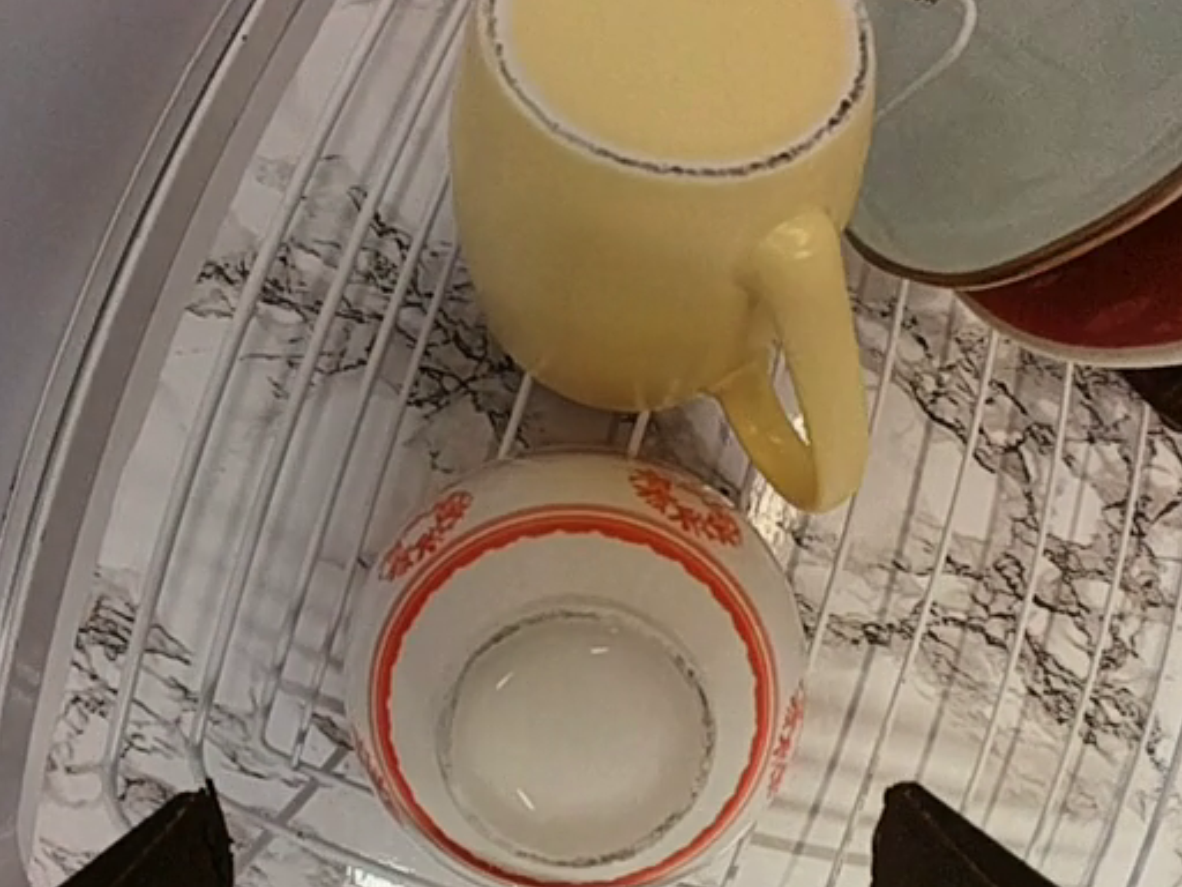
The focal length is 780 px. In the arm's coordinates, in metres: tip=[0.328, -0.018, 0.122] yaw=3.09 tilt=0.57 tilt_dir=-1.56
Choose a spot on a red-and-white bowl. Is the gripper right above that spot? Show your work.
Red-and-white bowl: pixel (573, 677)
Going straight down, the gripper lands at: (557, 769)
Error right in the picture ≈ 0.003 m
Error up in the picture ≈ 0.017 m
Picture right, in the arm's axes = (cos(yaw), sin(yaw)) = (cos(3.09), sin(3.09)) = (-0.999, 0.052)
Picture up, in the arm's axes = (-sin(yaw), cos(yaw)) = (-0.052, -0.999)
Move = error right × picture right + error up × picture up = 0.003 × (-0.999, 0.052) + 0.017 × (-0.052, -0.999) = (-0.004, -0.017) m
Target = tip + move = (0.328, -0.018) + (-0.004, -0.017) = (0.324, -0.035) m
Length of the move = √((-0.004)² + (-0.017)²) = 0.017 m
Lined up (within 0.02 m)? 0.017 < 0.02, so yes
